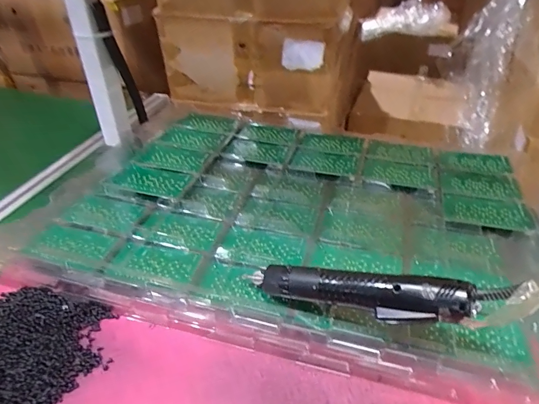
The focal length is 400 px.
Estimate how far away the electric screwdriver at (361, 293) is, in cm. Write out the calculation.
Opposite edges: (255, 285), (475, 303)
Physical size across the line of sight ≈ 21.8 cm
Size in pixels = √((475 - 255)² + (303 - 285)²) = 221 px
Distance from the camera = focal length · physical size / size in pixels = 400 · 21.8 / 221 = 39.5 cm
